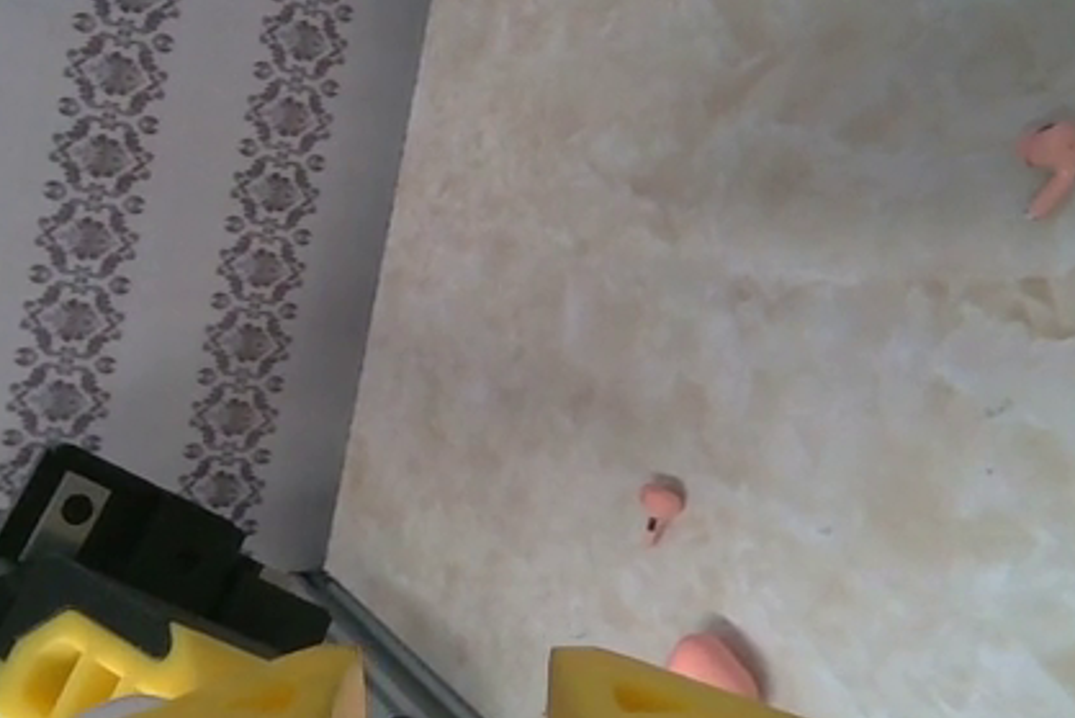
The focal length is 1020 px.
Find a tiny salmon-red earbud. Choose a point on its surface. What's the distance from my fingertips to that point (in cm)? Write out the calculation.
Where the fingertips would meet: pixel (457, 694), depth ≈ 9.3 cm
Tiny salmon-red earbud: pixel (1058, 147), depth ≈ 32.9 cm
Forward = object depth − fingertip depth = 32.9 − 9.3 = 23.6 cm
Right of the fingertips ≈ 19.8 cm
Down from the fingertips ≈ -8.9 cm
Straight-line distance = √(forward² + right² + down²) = √(23.6² + 19.8² + (-8.9)²) = 32.1 cm
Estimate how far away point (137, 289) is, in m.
0.750
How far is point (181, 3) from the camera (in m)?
0.737
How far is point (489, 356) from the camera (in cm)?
61.9
